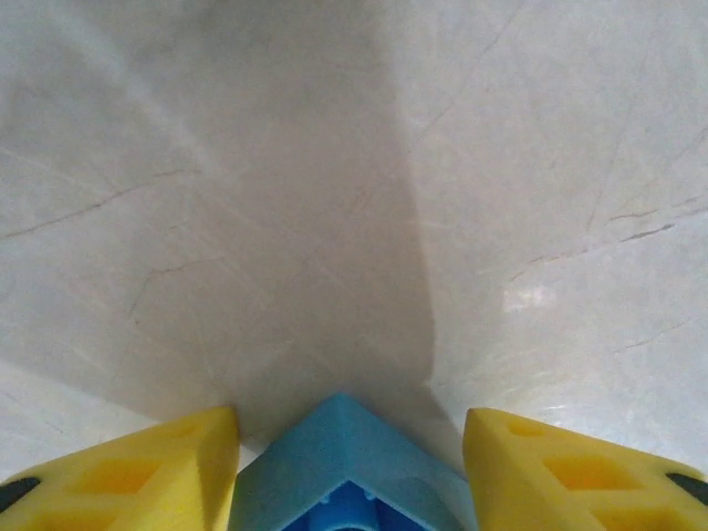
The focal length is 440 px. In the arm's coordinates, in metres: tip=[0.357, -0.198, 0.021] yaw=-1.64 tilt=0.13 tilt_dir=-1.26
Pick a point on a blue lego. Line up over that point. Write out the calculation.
Blue lego: at (343, 466)
Going straight down, the gripper lands at: (351, 431)
Gap right in the image ≈ -0.004 m
Gap up in the image ≈ 0.009 m (as if seen from straight overhead; perspective puts the point's pixel below the landing spot)
Image right, in the arm's axes = (cos(yaw), sin(yaw)) = (cos(-1.64), sin(-1.64)) = (-0.069, -0.998)
Image up, in the arm's axes = (-sin(yaw), cos(yaw)) = (0.998, -0.069)
Move = gap right * image right + gap up * image up = -0.004 * (-0.069, -0.998) + 0.009 * (0.998, -0.069) = (0.009, 0.003) m
Target = tip + move = (0.357, -0.198) + (0.009, 0.003) = (0.366, -0.195) m
Distance to move = sqrt(0.009^2 + 0.003^2) = 0.009 m
Already lined up (within 0.02 m)? 0.009 < 0.02, so yes
